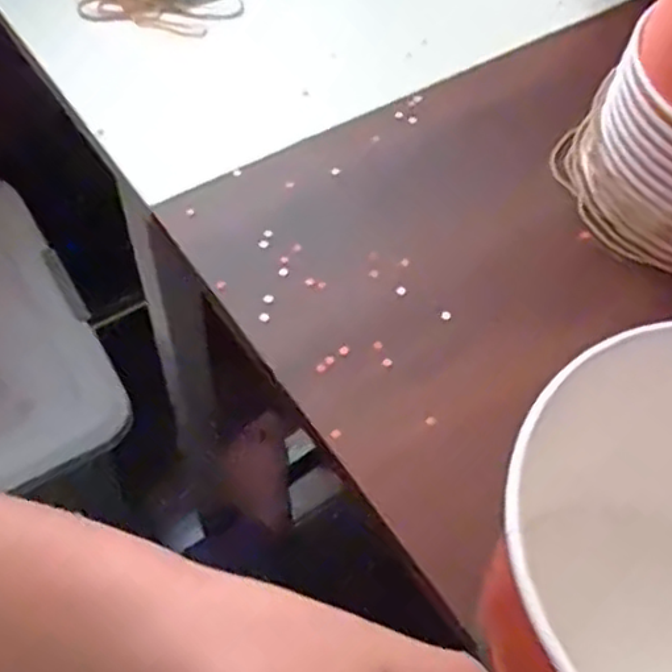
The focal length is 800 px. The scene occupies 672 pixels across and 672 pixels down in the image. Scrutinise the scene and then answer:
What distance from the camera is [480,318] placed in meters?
0.453

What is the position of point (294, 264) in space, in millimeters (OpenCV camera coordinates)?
(-24, -42, 466)

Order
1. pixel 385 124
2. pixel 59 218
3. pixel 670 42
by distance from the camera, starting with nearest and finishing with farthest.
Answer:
pixel 670 42 → pixel 385 124 → pixel 59 218

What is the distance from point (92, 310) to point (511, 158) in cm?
52.2

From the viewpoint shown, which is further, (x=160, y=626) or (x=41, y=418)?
(x=41, y=418)

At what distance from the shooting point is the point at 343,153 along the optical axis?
1.711 ft

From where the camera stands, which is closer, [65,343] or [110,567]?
[110,567]

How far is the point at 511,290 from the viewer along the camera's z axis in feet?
1.529

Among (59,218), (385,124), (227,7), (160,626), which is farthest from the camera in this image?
(59,218)

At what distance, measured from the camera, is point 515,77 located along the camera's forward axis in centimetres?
58.1

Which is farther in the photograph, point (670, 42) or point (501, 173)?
point (501, 173)

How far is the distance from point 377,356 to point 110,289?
516 millimetres

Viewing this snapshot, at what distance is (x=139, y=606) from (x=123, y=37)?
49.6cm

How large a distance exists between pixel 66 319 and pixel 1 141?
0.673 feet

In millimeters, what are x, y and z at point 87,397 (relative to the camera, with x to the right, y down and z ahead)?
(-282, 70, 905)

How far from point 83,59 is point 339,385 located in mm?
341

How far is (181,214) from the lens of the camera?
48.0cm

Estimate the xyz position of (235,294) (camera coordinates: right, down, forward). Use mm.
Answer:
(-57, -24, 452)

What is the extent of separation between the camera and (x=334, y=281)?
46.2cm

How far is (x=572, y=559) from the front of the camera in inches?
13.59

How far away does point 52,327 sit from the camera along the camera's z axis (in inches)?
34.20

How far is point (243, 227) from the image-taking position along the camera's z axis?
1.557 feet

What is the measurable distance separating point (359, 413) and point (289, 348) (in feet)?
0.178
